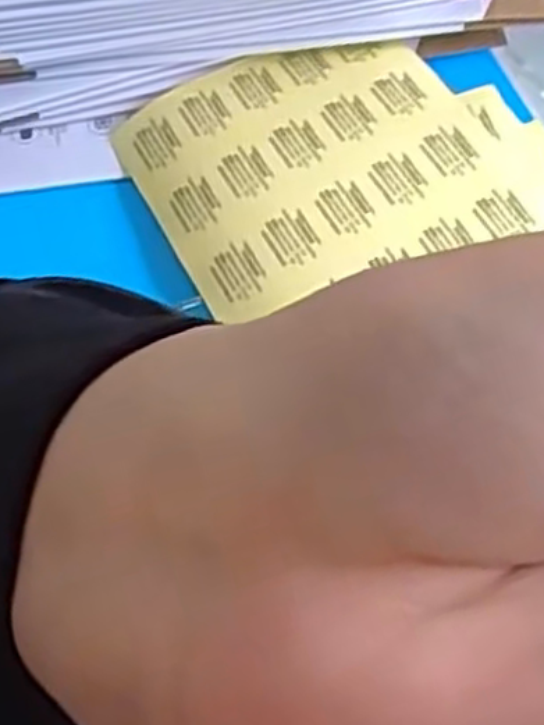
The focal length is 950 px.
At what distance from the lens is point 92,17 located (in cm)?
37.1

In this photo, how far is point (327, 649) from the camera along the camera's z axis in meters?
0.092

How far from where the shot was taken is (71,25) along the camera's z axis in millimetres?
373

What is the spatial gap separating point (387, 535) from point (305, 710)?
18 millimetres

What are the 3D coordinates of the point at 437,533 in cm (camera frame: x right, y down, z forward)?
(1.6, 1.7, 9.2)

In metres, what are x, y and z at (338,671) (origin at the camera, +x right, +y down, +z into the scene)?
(0.007, 0.030, 0.092)

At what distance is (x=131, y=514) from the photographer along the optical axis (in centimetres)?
10.6

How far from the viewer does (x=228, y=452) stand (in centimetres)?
10.1

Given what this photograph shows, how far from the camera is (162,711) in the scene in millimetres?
103

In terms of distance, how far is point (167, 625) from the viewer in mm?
102

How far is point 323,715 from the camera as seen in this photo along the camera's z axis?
0.304ft

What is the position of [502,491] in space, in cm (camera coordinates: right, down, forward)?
(2.2, 1.2, 9.0)

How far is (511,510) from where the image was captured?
0.090 m
